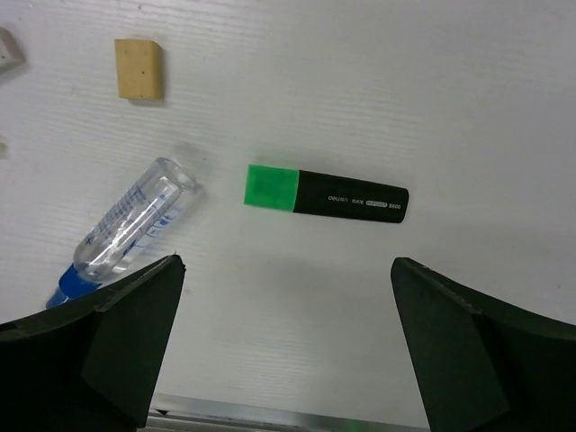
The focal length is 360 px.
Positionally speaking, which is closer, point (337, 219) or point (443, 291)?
point (443, 291)

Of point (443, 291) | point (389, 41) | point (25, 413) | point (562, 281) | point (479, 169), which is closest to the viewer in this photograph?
point (25, 413)

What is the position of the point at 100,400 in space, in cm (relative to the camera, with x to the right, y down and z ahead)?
(-4.6, 4.6, 8.7)

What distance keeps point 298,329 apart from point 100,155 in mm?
180

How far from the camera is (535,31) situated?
0.210 meters

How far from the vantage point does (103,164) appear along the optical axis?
0.225 metres

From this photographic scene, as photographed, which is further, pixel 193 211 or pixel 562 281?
pixel 562 281

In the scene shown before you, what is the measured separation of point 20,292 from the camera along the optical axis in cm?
24.8

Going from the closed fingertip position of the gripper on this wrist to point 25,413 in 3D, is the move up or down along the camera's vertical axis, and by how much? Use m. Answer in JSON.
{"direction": "down", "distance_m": 0.016}

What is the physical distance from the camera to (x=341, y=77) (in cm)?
21.4

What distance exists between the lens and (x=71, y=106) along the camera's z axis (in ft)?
0.705

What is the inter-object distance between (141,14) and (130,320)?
18.1 centimetres

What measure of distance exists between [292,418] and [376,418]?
0.223ft

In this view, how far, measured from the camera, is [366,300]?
10.05 inches

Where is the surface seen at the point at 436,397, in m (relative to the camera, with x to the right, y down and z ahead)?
(0.045, 0.054, 0.104)

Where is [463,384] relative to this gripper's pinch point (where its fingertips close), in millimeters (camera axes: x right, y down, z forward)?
(44, 21, -62)

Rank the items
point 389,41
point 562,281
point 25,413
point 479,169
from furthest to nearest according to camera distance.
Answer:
point 562,281, point 479,169, point 389,41, point 25,413

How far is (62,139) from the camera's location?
0.722ft

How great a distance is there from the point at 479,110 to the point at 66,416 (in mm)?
249

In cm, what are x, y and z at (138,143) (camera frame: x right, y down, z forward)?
(-9.2, -4.5, 22.2)

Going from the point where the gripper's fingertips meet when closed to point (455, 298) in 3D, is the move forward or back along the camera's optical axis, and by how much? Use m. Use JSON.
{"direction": "back", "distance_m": 0.056}

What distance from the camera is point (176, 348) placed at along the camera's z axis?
263 millimetres

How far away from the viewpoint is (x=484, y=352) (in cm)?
7.7

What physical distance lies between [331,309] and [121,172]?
17.1cm

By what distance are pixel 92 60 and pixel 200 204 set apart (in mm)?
106

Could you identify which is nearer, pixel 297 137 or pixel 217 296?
pixel 297 137

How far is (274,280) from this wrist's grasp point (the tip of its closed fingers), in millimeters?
104
